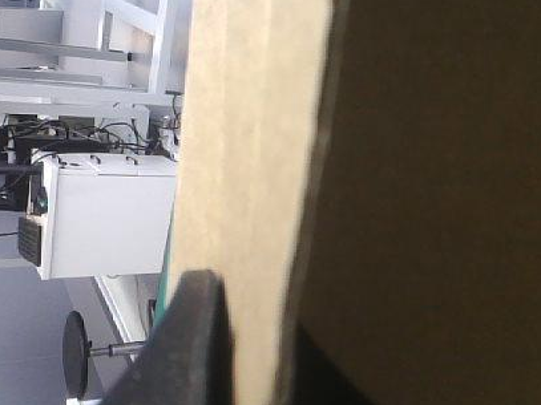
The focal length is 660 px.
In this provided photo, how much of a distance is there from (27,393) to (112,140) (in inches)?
54.11

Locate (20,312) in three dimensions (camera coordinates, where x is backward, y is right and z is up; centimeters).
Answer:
(-383.8, -146.0, -64.4)

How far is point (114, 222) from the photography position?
8.154 feet

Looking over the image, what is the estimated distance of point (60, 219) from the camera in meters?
2.378

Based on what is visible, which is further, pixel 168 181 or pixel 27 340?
pixel 27 340

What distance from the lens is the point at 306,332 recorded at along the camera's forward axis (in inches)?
3.70

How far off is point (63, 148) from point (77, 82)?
0.354 metres

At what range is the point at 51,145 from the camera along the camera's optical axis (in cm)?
283.7

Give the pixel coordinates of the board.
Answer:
[468, 124]

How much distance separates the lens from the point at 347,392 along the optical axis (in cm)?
8.1

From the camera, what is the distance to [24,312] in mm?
3850

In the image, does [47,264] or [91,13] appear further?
[91,13]

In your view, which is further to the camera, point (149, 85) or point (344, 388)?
point (149, 85)

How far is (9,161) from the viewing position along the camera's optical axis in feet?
9.291

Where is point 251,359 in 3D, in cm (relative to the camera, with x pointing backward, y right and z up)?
(-9.1, -0.3, -2.1)

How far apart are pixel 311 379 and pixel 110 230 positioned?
2.478m

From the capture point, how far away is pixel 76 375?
2665 millimetres

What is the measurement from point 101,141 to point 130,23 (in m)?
0.680
